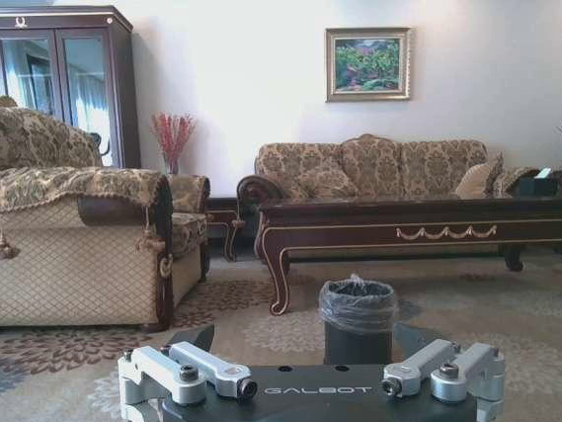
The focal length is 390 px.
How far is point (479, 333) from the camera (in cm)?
151.7
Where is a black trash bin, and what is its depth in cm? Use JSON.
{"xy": [357, 306], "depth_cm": 114.7}
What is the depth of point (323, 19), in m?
3.566
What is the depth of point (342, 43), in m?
3.591
